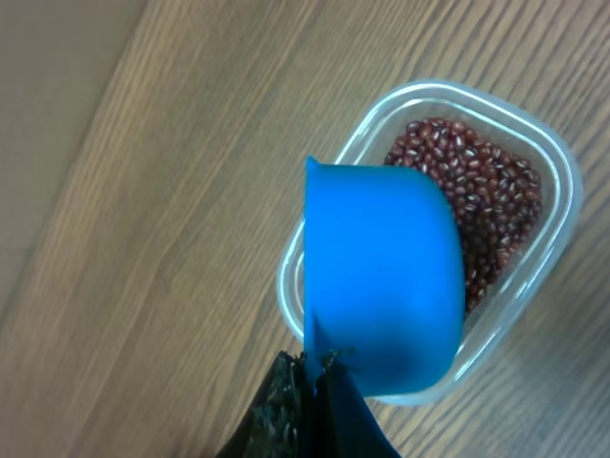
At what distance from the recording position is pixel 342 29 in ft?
1.005

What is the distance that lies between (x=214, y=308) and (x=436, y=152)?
21.5cm

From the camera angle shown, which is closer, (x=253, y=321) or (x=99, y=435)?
(x=253, y=321)

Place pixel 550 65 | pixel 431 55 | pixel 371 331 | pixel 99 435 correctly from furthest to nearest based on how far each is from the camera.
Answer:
pixel 99 435 → pixel 431 55 → pixel 550 65 → pixel 371 331

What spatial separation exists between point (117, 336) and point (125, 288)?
4.5 cm

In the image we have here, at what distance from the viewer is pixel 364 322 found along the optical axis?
0.315 feet

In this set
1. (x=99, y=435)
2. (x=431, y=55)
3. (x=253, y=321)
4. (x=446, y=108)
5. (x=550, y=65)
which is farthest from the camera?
(x=99, y=435)

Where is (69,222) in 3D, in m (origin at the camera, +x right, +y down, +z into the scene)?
(-0.233, -0.007, 0.415)

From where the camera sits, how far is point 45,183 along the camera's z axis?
404mm

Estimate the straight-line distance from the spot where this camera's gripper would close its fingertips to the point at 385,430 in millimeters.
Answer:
221

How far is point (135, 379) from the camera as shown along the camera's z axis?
14.70 inches

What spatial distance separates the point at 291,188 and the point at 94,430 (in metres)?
0.297

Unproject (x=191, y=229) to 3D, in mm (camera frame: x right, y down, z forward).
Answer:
(-96, 0, 354)

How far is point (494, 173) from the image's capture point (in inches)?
8.57

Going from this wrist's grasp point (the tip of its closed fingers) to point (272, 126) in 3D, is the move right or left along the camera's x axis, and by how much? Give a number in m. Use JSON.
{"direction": "left", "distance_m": 0.028}

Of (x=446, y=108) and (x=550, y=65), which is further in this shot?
(x=550, y=65)

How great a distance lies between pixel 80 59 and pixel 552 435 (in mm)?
458

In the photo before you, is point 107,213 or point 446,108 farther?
point 107,213

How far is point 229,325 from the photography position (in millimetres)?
336

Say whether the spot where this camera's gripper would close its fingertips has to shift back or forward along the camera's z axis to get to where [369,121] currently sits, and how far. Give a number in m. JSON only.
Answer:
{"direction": "forward", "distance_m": 0.126}

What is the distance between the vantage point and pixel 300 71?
1.046 ft

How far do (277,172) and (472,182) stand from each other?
0.152 metres

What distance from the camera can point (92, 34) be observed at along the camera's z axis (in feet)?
1.184

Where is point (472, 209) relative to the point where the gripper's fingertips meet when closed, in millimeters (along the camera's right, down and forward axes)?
(90, -45, 131)

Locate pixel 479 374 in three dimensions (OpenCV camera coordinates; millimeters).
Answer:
(112, 93, 259)

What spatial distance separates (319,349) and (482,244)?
161mm

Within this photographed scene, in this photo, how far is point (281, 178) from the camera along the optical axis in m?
0.322
